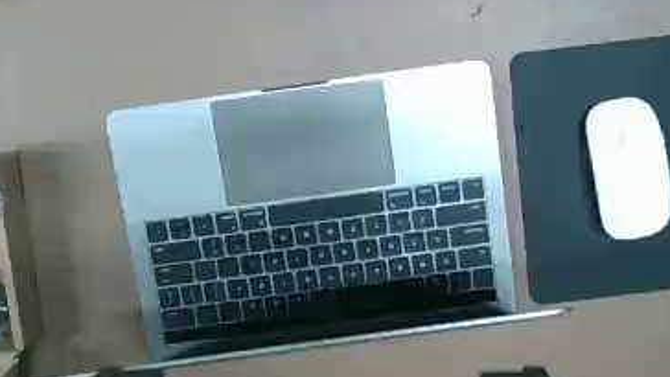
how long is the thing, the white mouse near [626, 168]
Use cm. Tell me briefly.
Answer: 11.3 cm or so.
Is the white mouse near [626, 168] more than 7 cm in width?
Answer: No
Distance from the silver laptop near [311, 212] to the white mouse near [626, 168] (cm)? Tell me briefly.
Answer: Around 24.9 cm, point to point.
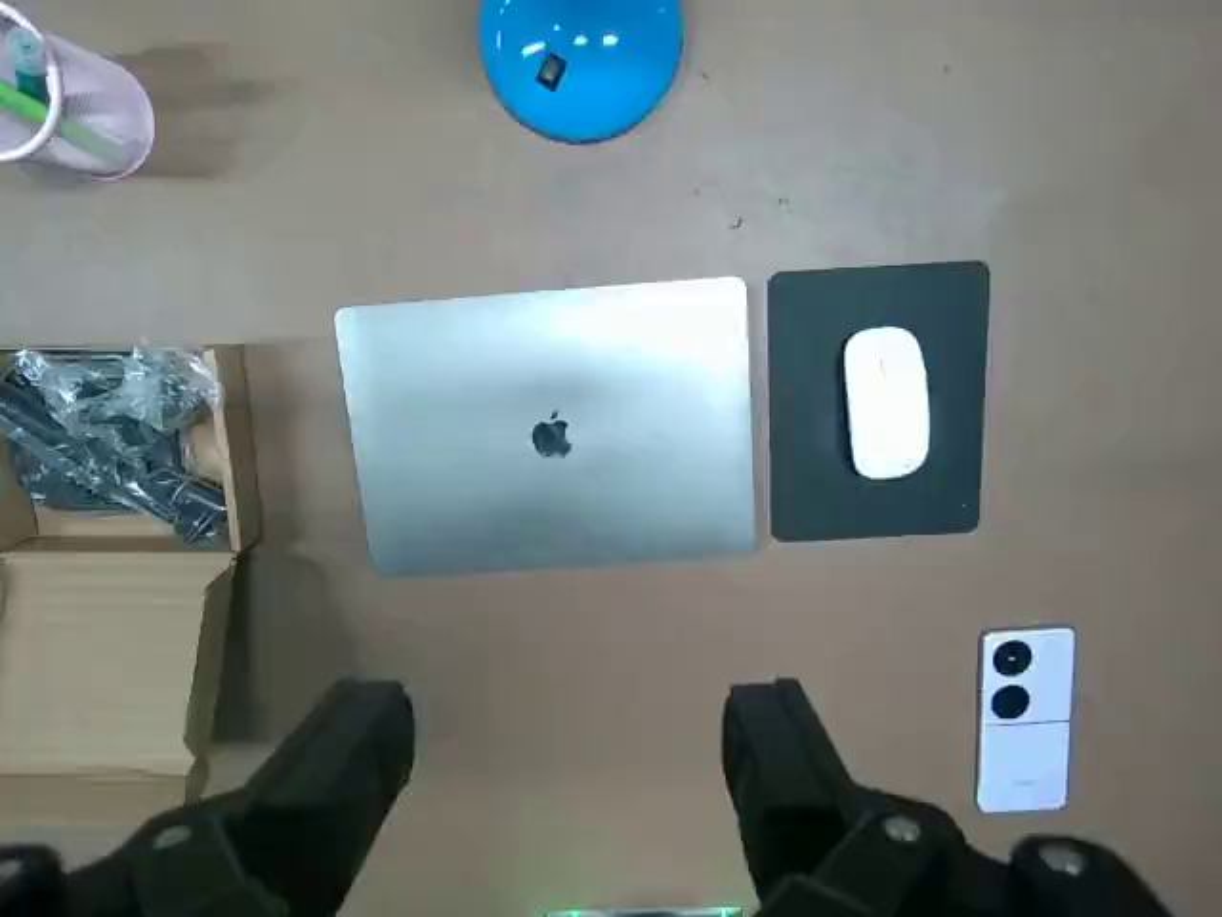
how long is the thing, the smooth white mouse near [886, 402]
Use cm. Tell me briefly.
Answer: 11.2 cm or so.
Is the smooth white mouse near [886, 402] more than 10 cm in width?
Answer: No
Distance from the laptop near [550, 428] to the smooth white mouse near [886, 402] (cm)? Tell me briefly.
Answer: Around 25.0 cm, point to point.
